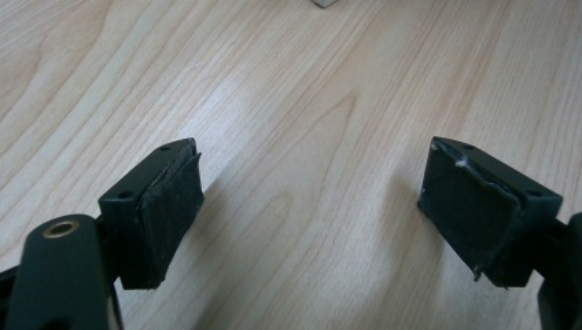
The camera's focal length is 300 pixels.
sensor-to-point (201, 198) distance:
9.9 centimetres
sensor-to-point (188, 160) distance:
8.3 centimetres
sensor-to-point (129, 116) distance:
11.6 centimetres
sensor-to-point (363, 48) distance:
13.0 centimetres
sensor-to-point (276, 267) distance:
9.3 centimetres
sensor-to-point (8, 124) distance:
11.4 centimetres
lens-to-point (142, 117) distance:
11.5 centimetres
